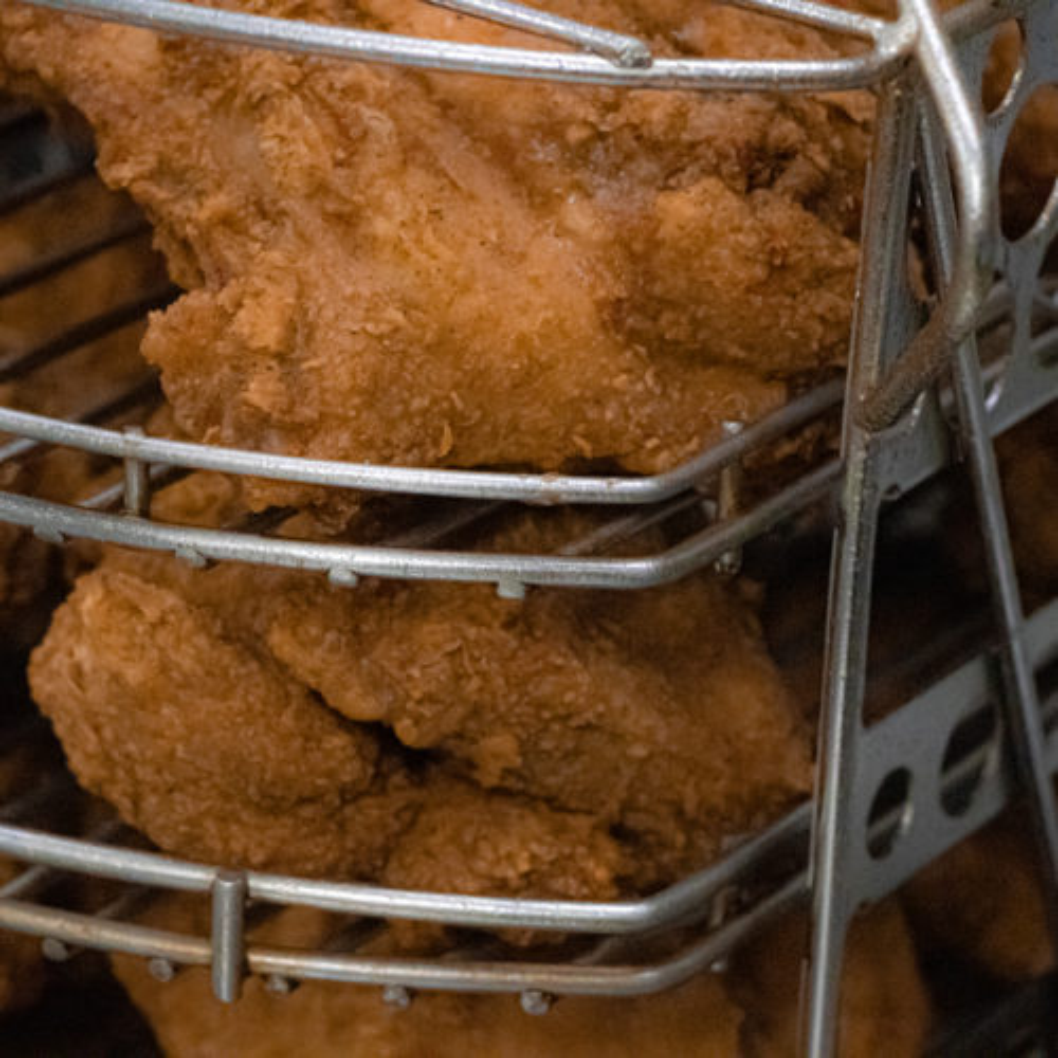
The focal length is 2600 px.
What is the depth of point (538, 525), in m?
0.479
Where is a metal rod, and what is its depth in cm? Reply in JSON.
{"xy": [229, 936], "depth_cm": 46.8}
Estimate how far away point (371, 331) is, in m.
0.440
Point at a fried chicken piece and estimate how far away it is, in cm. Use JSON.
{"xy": [424, 680], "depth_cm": 46.6}
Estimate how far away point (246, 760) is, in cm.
47.2
